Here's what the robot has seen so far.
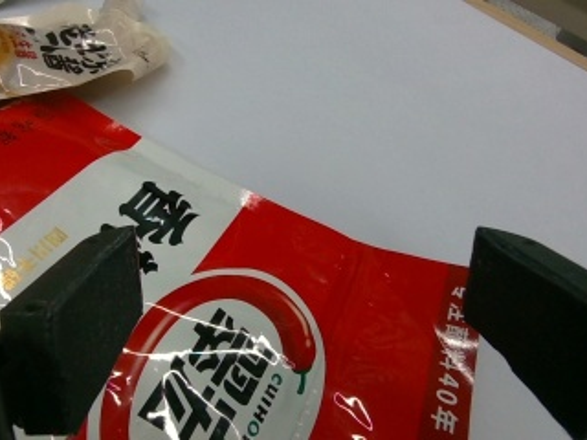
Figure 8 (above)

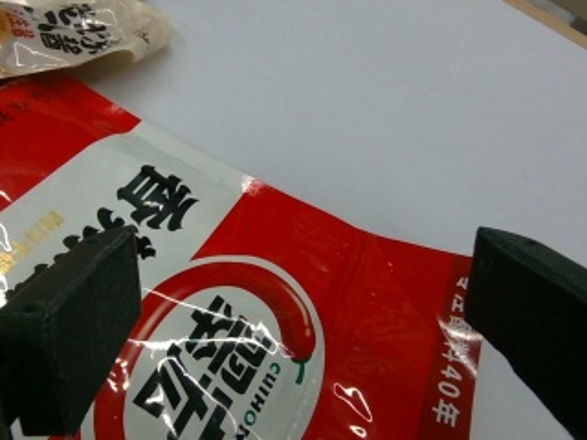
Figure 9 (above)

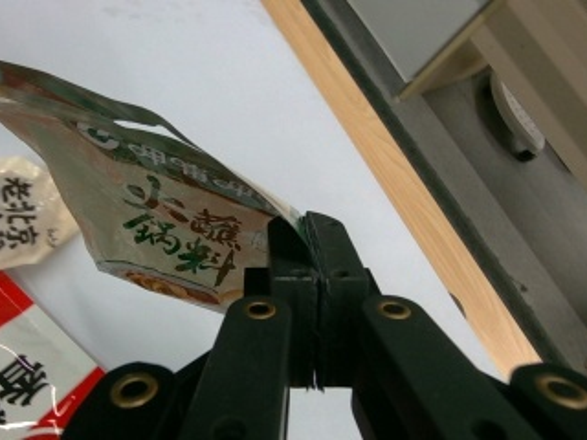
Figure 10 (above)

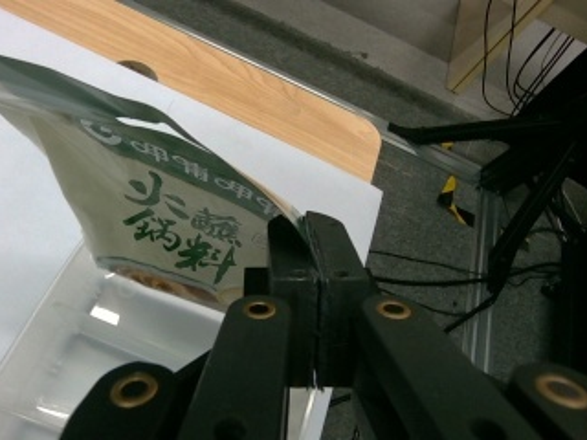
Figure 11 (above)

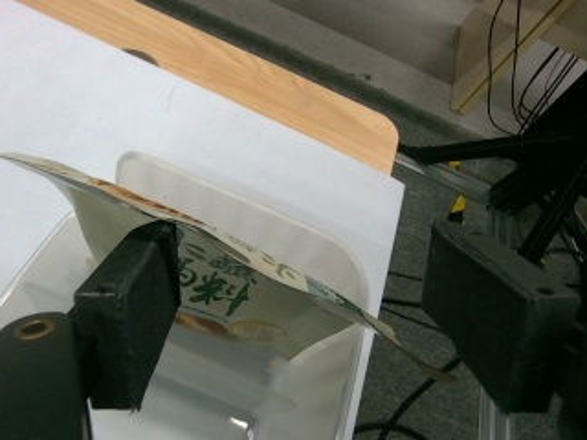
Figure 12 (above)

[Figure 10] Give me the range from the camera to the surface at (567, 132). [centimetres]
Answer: ~119.9cm
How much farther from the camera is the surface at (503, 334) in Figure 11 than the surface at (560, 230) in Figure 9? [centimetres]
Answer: 89.1cm
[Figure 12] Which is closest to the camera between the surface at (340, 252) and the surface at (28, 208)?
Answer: the surface at (340, 252)
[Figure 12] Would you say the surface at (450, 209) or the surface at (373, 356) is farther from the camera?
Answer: the surface at (450, 209)
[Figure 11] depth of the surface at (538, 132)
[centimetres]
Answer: ~107.0cm
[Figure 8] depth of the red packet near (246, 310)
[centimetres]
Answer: ~14.2cm
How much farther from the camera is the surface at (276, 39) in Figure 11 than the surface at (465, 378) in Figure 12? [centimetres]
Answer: 31.7cm
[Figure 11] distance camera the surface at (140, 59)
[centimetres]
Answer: ~37.1cm
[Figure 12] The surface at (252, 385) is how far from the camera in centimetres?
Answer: ~22.2cm
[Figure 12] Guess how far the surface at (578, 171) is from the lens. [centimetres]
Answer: ~101.8cm
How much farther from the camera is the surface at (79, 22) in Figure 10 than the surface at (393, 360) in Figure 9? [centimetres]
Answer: 21.9cm
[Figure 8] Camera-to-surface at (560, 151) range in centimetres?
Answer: ~26.6cm
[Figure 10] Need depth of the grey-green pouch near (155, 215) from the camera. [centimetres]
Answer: ~12.7cm
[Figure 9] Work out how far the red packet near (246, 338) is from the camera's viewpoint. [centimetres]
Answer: ~13.1cm
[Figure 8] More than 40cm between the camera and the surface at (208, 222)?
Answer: nope
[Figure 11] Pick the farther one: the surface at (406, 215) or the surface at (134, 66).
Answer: the surface at (406, 215)
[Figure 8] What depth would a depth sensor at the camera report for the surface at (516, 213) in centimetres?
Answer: ~22.0cm
